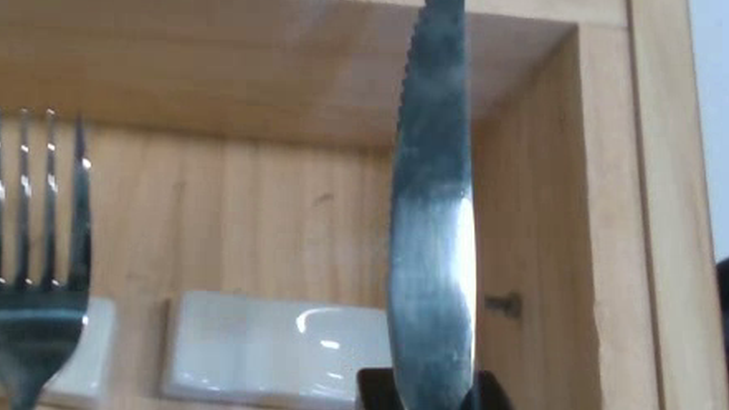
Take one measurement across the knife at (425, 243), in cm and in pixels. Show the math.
Real size ≈ 1.4 cm
Edge pixels: (390, 243), (473, 243)
Size in the image = 473 - 390 = 83 px
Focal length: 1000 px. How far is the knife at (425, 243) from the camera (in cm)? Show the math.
Distance from the camera = focal length × real size / size in the image = 1000 × 1.4 / 83 = 16.9 cm
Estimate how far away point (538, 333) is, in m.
0.275
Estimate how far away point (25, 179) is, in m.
0.306
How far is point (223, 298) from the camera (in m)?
0.307
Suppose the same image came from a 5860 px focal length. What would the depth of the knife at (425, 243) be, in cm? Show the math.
Distance from the camera = focal length × real size / size in the image = 5860 × 1.4 / 83 = 98.8 cm
